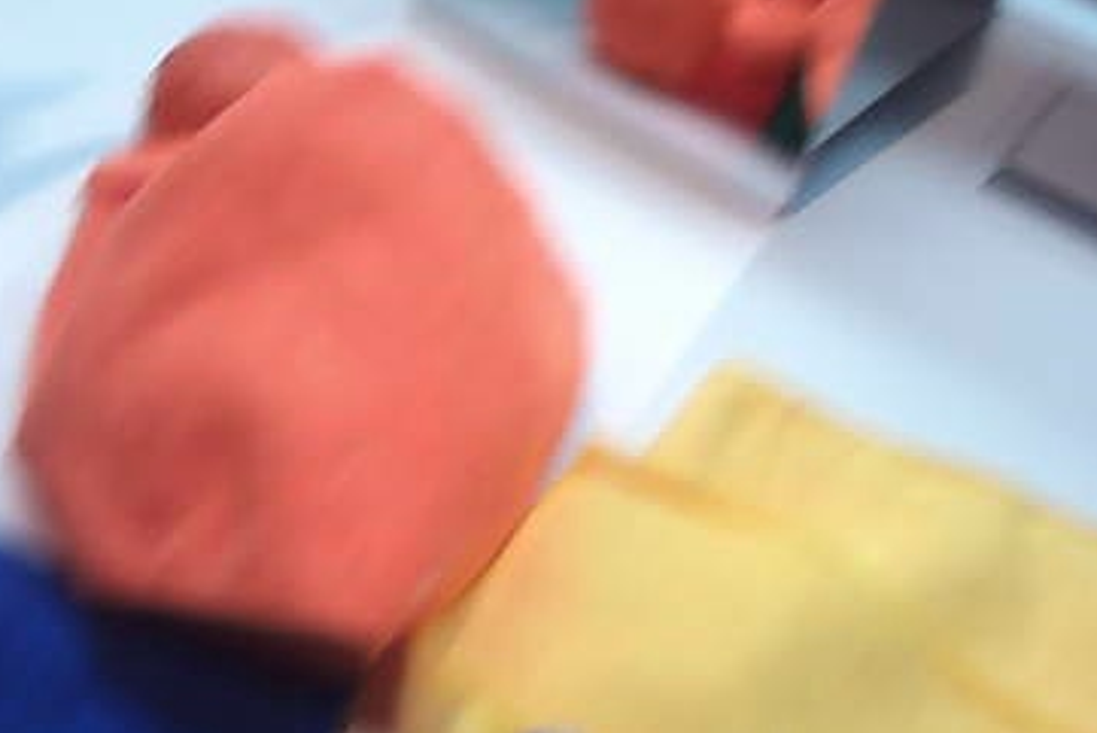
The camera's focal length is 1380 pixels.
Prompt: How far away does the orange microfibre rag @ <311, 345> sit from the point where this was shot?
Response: 36.2 cm

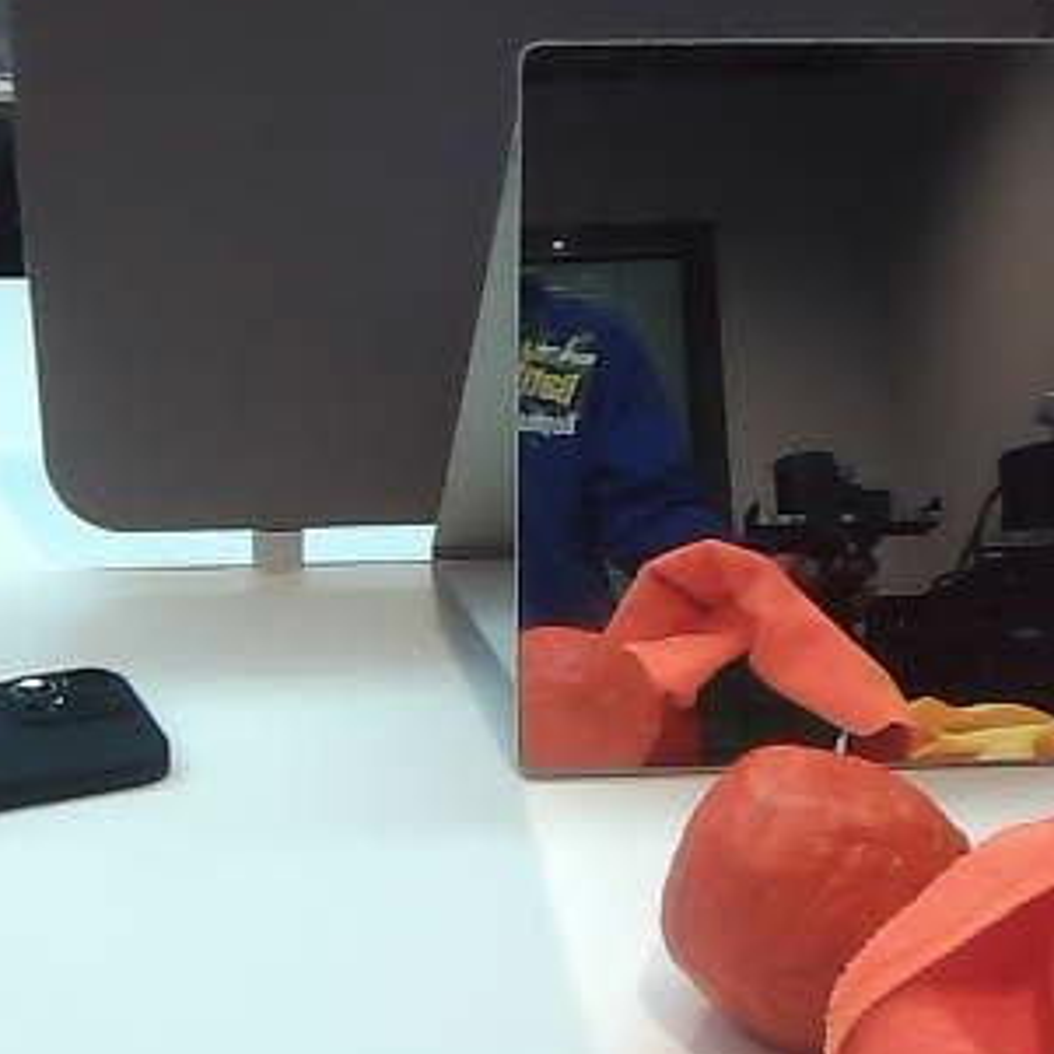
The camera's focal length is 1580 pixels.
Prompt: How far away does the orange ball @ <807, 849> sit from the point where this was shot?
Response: 36.5 cm

